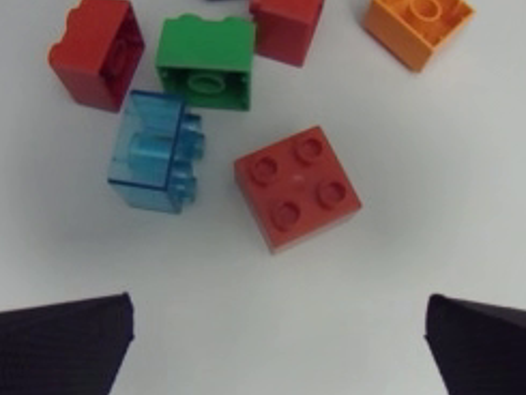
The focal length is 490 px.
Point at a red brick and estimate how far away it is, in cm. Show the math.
Position in the image: (301, 189)
Edges: (252, 208), (340, 164)
Size in pixels = sqrt((340 - 252)**2 + (208 - 164)**2) = 98 px
Actual size ~ 3.2 cm
Distance from the camera = focal length * actual size / size in pixels = 490 * 3.2 / 98 = 16.0 cm
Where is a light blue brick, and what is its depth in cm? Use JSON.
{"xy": [157, 153], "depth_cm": 14.4}
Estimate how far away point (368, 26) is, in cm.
19.0
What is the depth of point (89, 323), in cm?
9.1
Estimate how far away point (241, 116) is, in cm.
18.2
